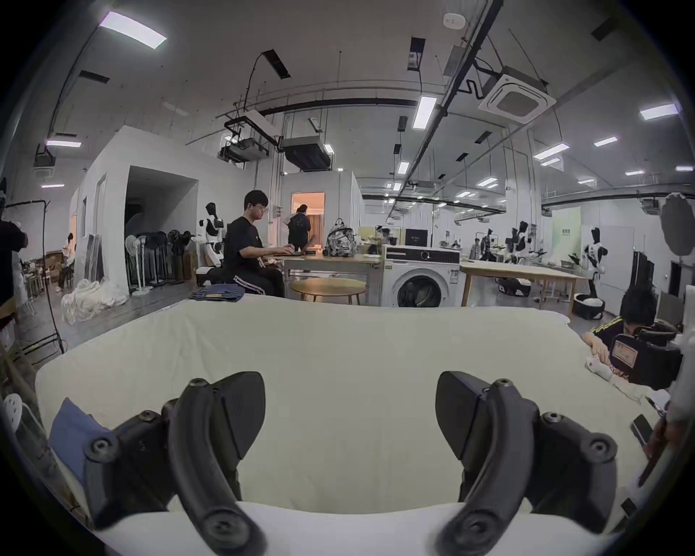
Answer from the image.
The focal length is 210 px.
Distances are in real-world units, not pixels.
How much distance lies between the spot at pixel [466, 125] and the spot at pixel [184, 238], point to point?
885.8 cm
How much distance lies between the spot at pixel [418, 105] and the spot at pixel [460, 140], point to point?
522.1 cm
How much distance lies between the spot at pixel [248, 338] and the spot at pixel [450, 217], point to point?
873.8 cm
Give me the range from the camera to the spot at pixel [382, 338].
67.2 cm
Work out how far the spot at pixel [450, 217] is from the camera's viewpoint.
756.2 cm
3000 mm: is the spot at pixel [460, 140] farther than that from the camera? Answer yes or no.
yes
